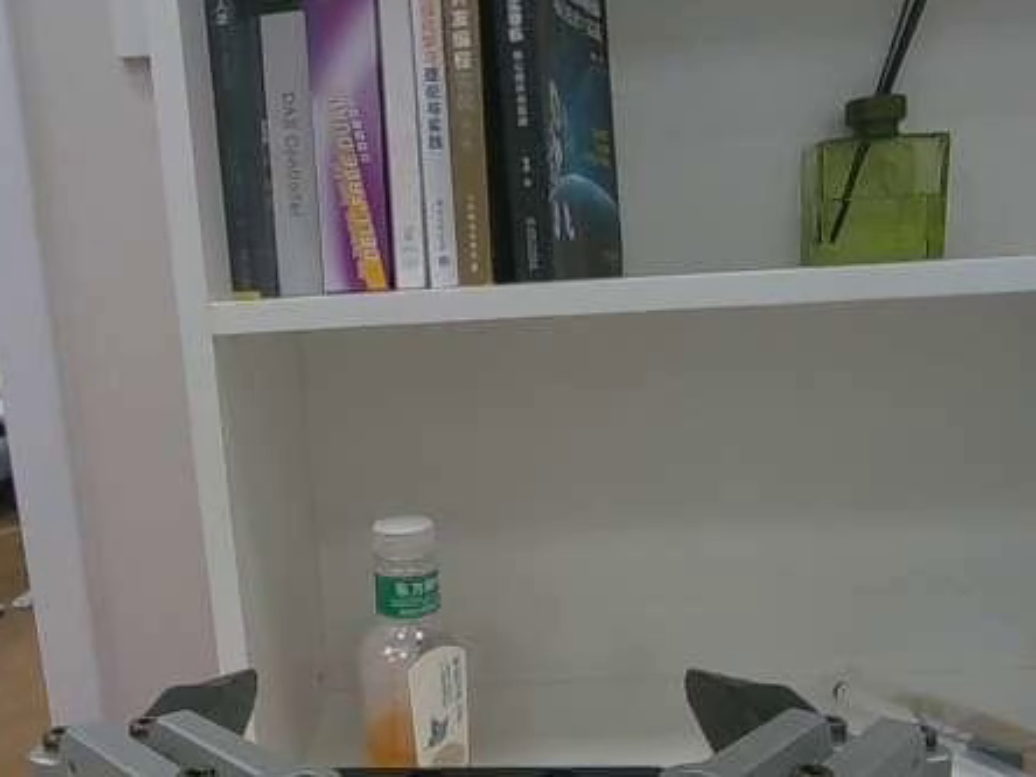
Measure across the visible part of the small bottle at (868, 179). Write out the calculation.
Real size ≈ 9.4 cm
Edge pixels: (803, 179), (948, 179)
Size in pixels = 948 - 803 = 145 px
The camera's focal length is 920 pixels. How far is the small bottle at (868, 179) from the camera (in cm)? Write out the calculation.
Distance = focal length × real size / size in pixels = 920 × 9.4 / 145 = 59.6 cm
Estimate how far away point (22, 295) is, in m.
0.720
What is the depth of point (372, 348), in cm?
70.2
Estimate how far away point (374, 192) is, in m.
0.525
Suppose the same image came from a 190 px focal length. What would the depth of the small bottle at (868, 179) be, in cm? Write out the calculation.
Distance = focal length × real size / size in pixels = 190 × 9.4 / 145 = 12.3 cm
